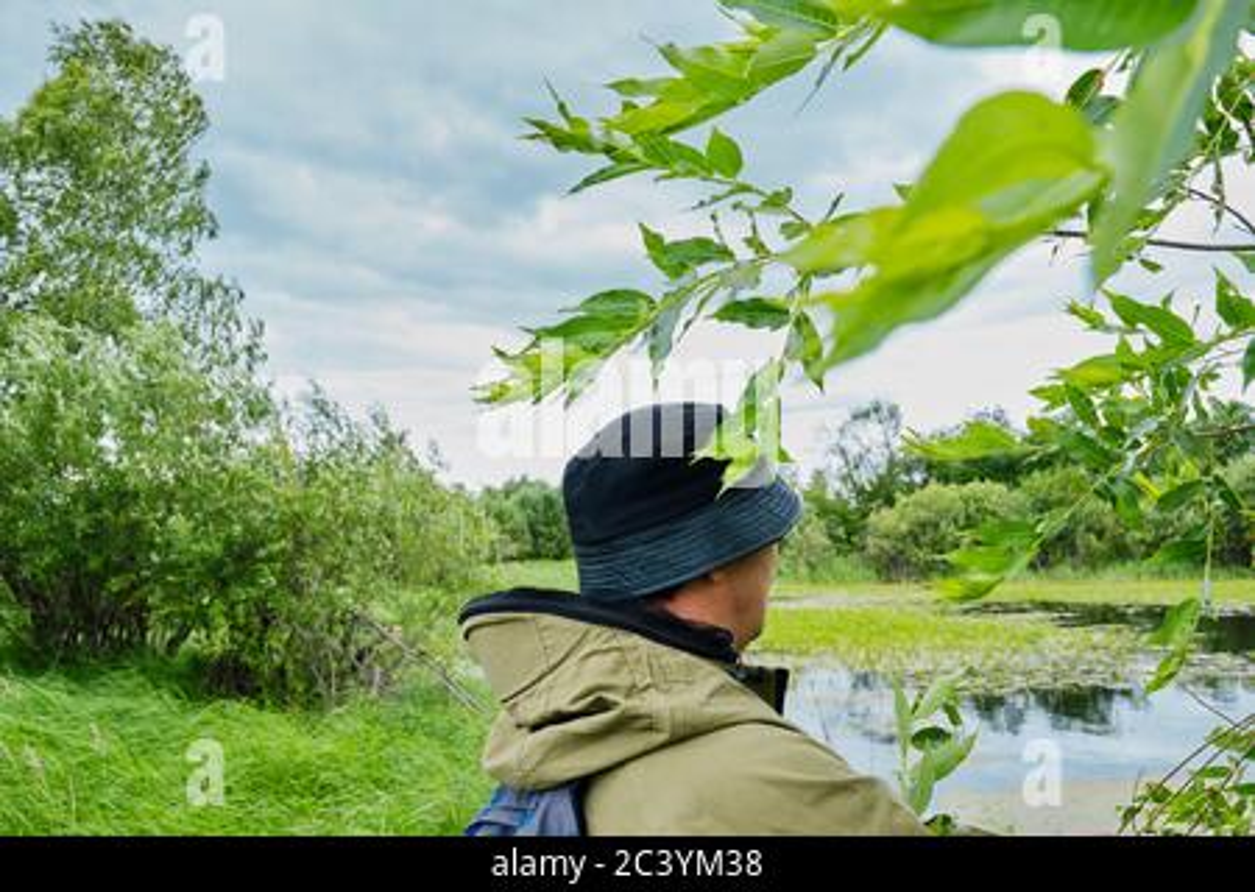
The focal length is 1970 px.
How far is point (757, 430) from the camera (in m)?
1.593
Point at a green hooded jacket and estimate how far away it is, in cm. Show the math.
Pixel: (659, 740)
Opposite edges: (464, 634), (910, 834)
Span in the image = √((910 − 464)² + (834 − 634)²) = 489 px
Real span ≈ 56.8 cm
Depth = focal length × real span / span in the image = 1970 × 56.8 / 489 = 228.8 cm
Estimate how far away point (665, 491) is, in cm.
251.9
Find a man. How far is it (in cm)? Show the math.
Pixel: (659, 662)
Opposite edges: (626, 416), (681, 834)
Span in the image = √((681 − 626)² + (834 − 416)²) = 422 px
Real span ≈ 51.2 cm
Depth = focal length × real span / span in the image = 1970 × 51.2 / 422 = 239.0 cm
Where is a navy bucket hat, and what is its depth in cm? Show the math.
Pixel: (665, 505)
Opposite edges: (567, 517), (790, 489)
Span in the image = √((790 − 567)² + (517 − 489)²) = 225 px
Real span ≈ 28.9 cm
Depth = focal length × real span / span in the image = 1970 × 28.9 / 225 = 253.0 cm
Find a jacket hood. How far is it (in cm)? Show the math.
Pixel: (598, 684)
Opposite edges: (486, 675), (776, 712)
Span in the image = √((776 − 486)² + (712 − 675)²) = 292 px
Real span ≈ 35.2 cm
Depth = focal length × real span / span in the image = 1970 × 35.2 / 292 = 237.5 cm
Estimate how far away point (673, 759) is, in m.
2.269
